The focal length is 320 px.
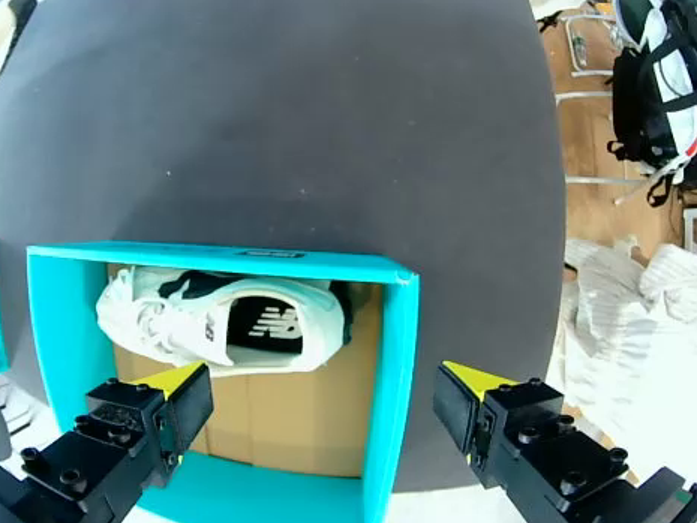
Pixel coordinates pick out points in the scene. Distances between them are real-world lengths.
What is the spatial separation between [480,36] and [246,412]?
1.871ft

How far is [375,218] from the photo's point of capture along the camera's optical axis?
334mm

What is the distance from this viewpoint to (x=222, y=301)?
0.786 feet

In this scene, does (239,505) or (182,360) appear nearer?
(182,360)

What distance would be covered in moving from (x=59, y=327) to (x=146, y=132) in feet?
0.88

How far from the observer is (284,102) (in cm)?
32.4

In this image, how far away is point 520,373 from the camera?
0.35m

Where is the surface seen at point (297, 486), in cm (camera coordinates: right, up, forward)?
(-5.9, -28.8, 32.7)

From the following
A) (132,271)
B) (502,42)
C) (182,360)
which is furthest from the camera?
(502,42)

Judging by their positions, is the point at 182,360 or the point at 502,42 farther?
the point at 502,42

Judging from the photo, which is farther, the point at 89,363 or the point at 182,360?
the point at 89,363

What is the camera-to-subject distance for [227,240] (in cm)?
33.6

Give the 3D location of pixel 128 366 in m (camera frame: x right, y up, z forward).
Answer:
(-0.299, -0.150, 0.343)

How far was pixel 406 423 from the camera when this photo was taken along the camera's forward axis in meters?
0.35

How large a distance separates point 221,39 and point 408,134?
10.82 inches

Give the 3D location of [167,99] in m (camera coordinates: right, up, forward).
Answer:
(-0.232, 0.209, 0.322)

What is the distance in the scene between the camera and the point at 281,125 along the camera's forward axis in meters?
0.33

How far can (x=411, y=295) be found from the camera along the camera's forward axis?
19.9cm

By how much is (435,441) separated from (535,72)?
19.95 inches

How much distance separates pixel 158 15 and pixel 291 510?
706 mm

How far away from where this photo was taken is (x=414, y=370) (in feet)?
1.14

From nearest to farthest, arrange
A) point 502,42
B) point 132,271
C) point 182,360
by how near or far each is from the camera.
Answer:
point 182,360, point 132,271, point 502,42

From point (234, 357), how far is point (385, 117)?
291 mm
